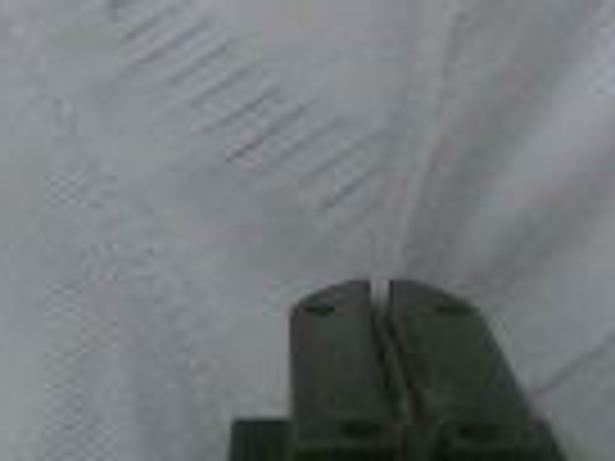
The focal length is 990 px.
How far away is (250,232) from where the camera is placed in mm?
150

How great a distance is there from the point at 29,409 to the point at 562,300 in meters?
0.075

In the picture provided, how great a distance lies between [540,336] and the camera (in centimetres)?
13.5

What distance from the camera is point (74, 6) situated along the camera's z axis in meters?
0.170

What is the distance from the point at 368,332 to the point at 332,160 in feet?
0.215

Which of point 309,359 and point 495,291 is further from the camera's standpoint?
point 495,291

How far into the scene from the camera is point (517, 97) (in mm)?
164

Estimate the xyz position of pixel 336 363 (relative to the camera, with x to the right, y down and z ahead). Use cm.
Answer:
(0.3, 1.2, 9.0)

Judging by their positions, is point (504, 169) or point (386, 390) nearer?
point (386, 390)

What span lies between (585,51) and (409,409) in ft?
0.333

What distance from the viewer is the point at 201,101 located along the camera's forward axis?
16.4 centimetres

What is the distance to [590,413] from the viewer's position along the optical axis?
12.7cm

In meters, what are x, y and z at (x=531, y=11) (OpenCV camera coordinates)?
(0.038, -0.037, 0.172)

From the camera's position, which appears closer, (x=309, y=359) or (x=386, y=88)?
(x=309, y=359)

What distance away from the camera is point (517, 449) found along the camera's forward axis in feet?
0.246

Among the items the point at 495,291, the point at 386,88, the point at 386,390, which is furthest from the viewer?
the point at 386,88

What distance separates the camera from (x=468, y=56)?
168 mm

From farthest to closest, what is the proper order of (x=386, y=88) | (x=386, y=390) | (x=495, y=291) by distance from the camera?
(x=386, y=88) > (x=495, y=291) > (x=386, y=390)

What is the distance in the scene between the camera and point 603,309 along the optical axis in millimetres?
135

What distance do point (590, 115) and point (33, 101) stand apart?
9.0cm

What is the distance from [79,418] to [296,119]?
61 mm

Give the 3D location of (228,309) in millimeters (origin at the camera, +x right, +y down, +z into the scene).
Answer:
(-11, 11, 140)

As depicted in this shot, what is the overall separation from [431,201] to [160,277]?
0.043m
